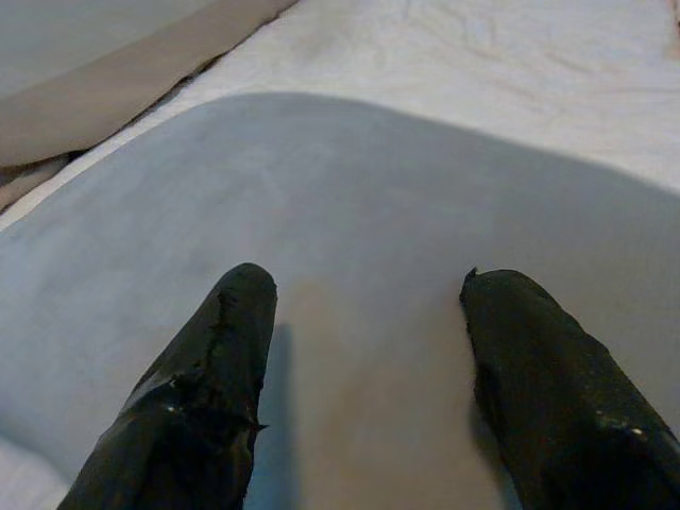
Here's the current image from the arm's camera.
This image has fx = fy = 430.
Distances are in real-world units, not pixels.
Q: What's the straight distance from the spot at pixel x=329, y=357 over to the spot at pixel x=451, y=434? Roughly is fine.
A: 4 centimetres
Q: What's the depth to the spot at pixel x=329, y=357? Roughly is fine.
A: 11 centimetres
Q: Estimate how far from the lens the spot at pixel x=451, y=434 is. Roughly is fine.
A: 9 centimetres
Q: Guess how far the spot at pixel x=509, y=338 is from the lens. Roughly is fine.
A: 8 centimetres
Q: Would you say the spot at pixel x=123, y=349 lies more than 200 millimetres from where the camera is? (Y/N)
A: N
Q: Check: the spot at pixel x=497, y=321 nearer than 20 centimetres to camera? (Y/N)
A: Y
